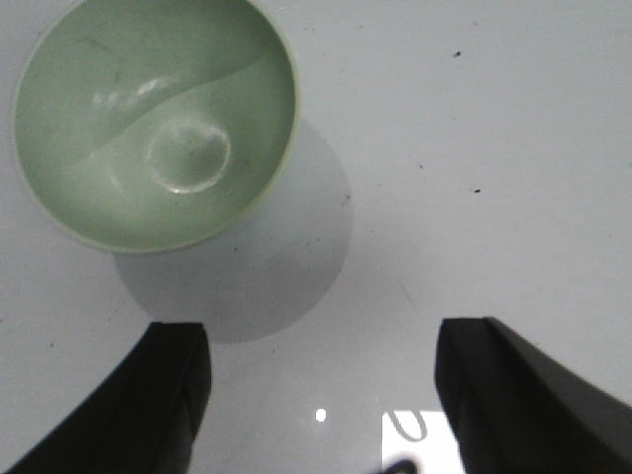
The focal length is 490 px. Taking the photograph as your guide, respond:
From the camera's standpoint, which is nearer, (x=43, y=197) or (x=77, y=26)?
(x=43, y=197)

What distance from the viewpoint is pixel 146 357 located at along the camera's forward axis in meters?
0.10

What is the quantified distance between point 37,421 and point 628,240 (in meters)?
0.33

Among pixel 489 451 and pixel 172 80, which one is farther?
pixel 172 80

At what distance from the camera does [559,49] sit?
28.4cm

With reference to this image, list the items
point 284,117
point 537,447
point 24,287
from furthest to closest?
point 24,287 > point 284,117 > point 537,447

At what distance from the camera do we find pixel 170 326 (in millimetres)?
108

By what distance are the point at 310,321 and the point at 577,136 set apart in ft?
0.59

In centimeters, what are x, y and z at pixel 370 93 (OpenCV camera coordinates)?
(3.4, -7.7, 28.5)

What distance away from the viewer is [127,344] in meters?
0.27

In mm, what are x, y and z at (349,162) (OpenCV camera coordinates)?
(21, -36, 277)

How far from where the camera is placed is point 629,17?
28.6cm

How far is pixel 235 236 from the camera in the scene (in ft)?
0.90

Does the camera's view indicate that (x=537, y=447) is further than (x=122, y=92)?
No

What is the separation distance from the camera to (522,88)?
0.919 ft

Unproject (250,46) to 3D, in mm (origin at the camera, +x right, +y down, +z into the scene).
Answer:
(-33, -94, 257)

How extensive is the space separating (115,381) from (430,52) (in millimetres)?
259

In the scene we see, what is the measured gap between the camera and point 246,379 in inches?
10.15

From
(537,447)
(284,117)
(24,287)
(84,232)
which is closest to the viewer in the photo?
(537,447)

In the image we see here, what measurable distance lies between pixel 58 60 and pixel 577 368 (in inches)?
12.26

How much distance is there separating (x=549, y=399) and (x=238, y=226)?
0.21 metres

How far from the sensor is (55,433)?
0.08 metres

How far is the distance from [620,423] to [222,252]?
22.2cm
